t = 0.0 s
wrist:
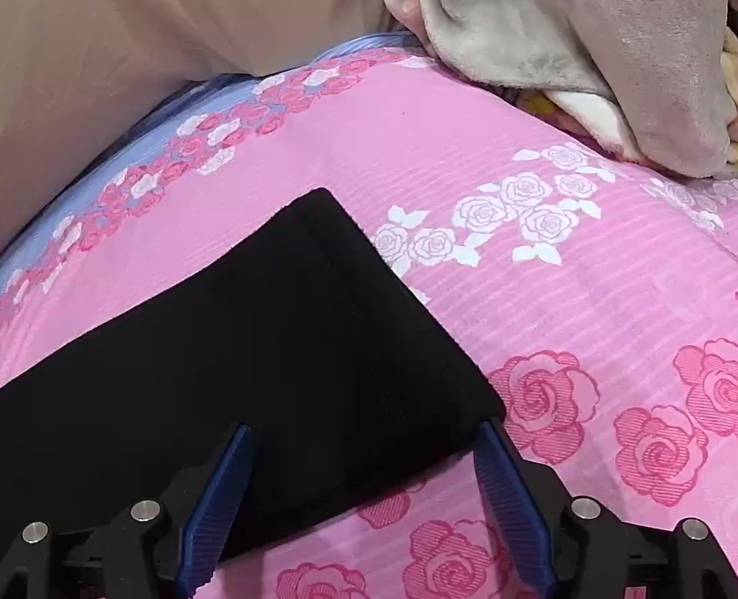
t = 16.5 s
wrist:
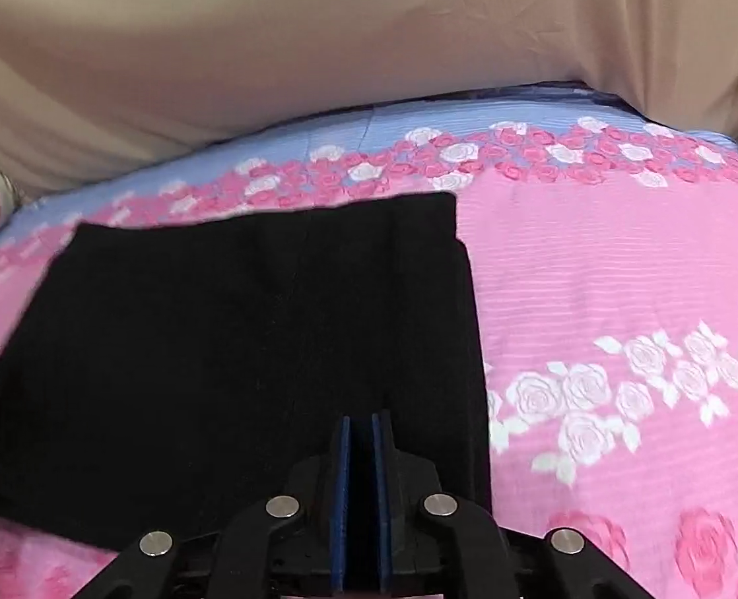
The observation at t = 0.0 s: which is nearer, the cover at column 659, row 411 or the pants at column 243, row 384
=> The cover.
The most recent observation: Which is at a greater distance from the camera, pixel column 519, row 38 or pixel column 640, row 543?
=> Pixel column 519, row 38.
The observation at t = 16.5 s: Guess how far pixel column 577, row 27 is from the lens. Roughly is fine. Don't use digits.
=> Thirty-two centimetres.
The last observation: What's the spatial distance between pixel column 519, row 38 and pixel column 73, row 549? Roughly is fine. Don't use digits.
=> Fifty-four centimetres.
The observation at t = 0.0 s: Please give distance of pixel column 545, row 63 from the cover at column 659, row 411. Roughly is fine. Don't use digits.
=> Twenty-six centimetres.
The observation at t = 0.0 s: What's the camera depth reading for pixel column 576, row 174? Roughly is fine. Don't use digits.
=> Eighteen centimetres.
